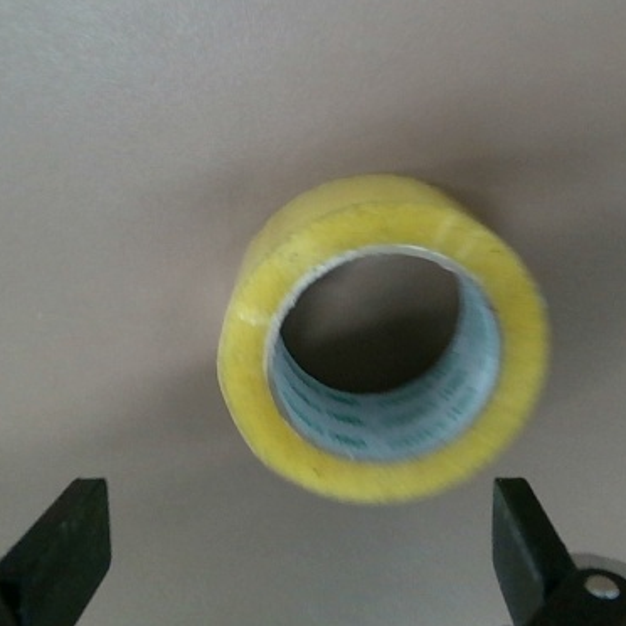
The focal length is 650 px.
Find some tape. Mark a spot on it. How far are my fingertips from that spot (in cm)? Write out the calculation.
Where the fingertips would meet: pixel (302, 492), depth ≈ 16.4 cm
Tape: pixel (399, 445), depth ≈ 22.0 cm
Forward = object depth - fingertip depth = 22.0 - 16.4 = 5.6 cm
Right of the fingertips ≈ 2.9 cm
Down from the fingertips ≈ 0.5 cm
Distance = √(forward² + right² + down²) = √(5.6² + 2.9² + 0.5²) = 6.3 cm
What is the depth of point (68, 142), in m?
0.228
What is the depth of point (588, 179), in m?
0.246
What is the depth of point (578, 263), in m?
0.255
